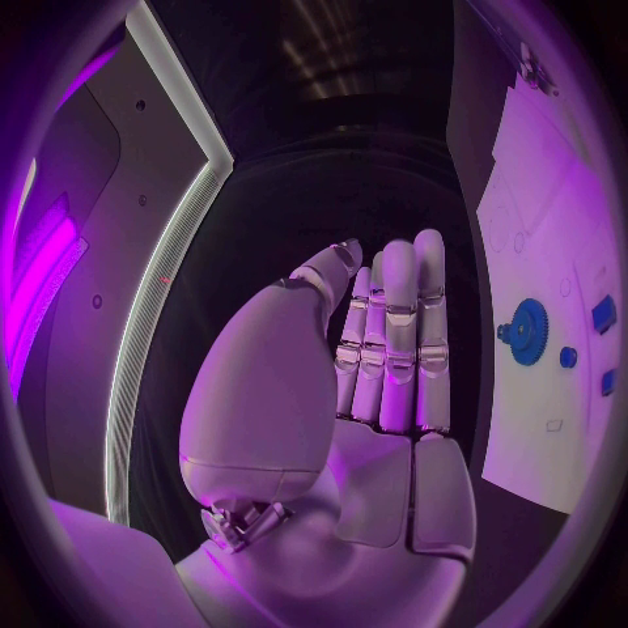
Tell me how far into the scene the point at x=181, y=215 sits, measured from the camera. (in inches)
Around 45.3 in

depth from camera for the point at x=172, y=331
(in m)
Around 0.958 m

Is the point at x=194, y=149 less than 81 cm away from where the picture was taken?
No

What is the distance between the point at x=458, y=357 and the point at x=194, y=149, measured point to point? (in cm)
Around 222.8 cm

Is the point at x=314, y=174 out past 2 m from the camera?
No

